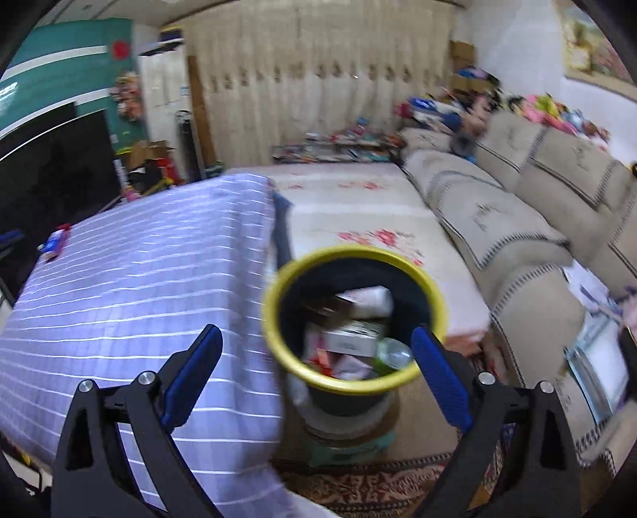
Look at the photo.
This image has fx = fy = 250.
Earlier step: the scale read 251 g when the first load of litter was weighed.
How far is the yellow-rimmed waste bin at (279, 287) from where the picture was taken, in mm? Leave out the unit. 323
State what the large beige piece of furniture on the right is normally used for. Sitting and lounging
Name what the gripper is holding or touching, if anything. A black bin with a yellow rim
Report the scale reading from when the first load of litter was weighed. The scale read 251 g.
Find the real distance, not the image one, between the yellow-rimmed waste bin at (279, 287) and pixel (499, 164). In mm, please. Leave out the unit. 1799
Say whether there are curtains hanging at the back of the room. Yes, pale curtains hang at the back of the room.
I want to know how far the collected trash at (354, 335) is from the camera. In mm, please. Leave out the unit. 327
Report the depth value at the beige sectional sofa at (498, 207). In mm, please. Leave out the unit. 869
